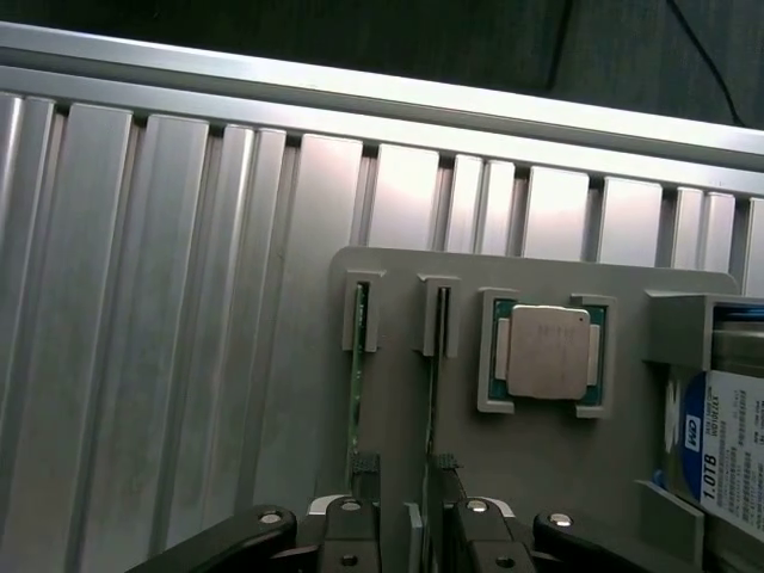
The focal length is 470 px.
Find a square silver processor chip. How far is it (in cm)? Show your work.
Pixel: (547, 369)
Edge pixels: (546, 398), (550, 307)
Size in pixels = √((550 − 546)² + (398 − 307)²) = 91 px
Physical size ≈ 4.2 cm
Depth = focal length × physical size / size in pixels = 470 × 4.2 / 91 = 21.7 cm
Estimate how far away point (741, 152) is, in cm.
24.9
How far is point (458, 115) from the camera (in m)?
0.245
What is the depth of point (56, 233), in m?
0.234
